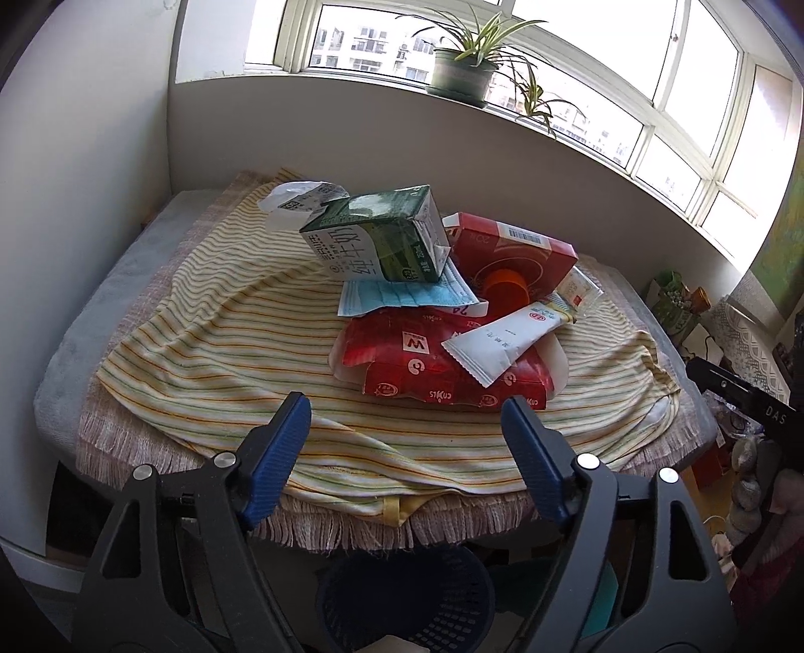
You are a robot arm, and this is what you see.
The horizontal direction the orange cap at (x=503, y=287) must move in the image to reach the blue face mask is left.
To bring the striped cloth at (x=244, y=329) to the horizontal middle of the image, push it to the right.
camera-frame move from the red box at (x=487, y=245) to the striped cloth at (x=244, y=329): 8 inches left, 3 inches down and 2 inches back
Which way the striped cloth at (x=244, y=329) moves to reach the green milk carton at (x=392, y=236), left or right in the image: right.
